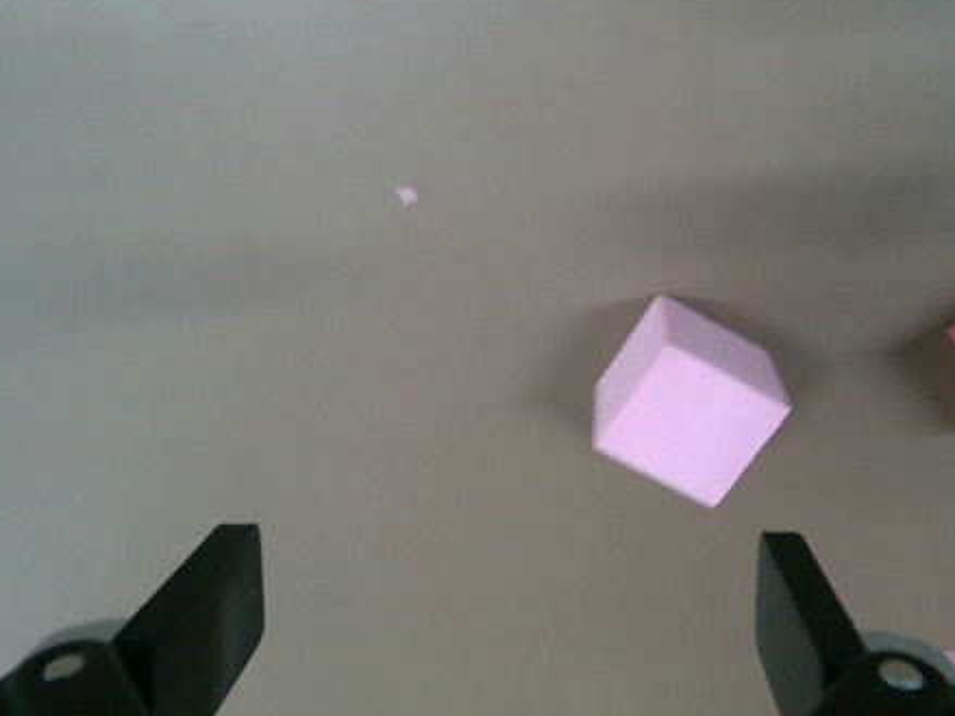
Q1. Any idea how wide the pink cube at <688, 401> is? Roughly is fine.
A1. 8 centimetres

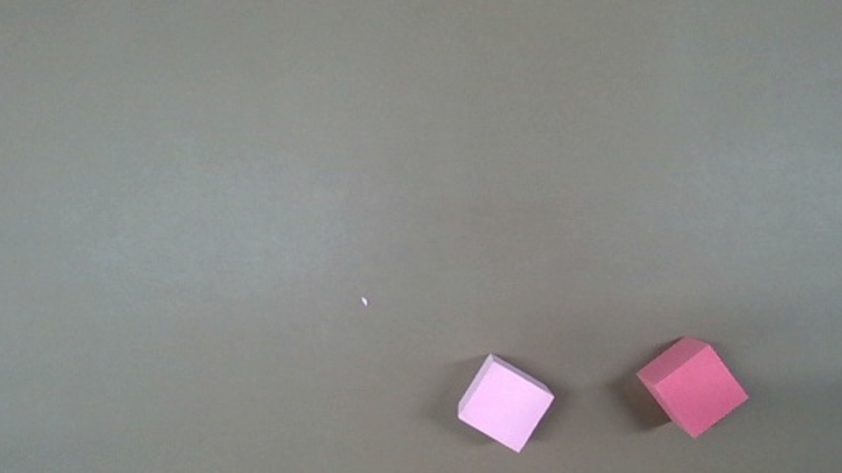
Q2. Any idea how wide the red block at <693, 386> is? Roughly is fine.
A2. 7 centimetres

